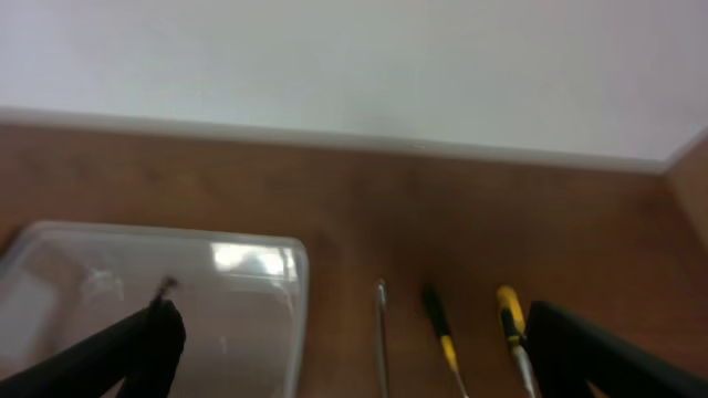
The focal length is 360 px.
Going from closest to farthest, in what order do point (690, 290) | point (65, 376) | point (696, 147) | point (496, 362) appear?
point (65, 376) < point (496, 362) < point (690, 290) < point (696, 147)

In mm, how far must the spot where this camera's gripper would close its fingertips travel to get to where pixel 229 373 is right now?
388

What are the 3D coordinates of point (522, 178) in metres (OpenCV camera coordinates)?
(0.288, -0.032, 0.600)

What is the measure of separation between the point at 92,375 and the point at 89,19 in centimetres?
57.6

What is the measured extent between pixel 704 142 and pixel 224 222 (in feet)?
2.485

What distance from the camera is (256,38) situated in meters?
0.478

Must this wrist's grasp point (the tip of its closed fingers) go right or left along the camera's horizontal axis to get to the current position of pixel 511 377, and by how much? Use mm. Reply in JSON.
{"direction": "right", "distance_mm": 193}

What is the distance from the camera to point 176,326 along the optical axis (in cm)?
9.5

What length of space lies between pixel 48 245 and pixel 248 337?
0.799 feet

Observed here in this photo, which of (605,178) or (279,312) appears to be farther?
(605,178)

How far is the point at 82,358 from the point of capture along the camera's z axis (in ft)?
0.213

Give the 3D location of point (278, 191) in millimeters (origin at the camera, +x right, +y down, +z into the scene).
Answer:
(-113, -9, 562)

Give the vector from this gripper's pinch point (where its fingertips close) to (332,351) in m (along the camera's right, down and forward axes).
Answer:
(-0.022, 0.152, 0.340)

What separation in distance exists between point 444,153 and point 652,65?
29.9cm

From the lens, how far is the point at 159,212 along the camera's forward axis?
52.9 cm

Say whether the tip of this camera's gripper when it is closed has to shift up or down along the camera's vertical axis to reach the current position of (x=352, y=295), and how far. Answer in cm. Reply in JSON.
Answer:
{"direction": "down", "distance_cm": 9.5}

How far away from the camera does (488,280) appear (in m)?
0.496

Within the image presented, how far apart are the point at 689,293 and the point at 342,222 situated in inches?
19.65

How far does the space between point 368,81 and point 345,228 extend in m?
0.218

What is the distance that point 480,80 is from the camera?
51.0 centimetres

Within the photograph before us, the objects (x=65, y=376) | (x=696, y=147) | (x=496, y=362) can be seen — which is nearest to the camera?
(x=65, y=376)

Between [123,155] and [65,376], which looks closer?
[65,376]

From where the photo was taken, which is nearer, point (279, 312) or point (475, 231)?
point (279, 312)

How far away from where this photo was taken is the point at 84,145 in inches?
23.45

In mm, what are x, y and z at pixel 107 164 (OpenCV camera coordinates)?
(-393, -54, 576)

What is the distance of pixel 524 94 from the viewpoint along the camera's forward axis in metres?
0.525

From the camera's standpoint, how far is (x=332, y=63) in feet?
1.650
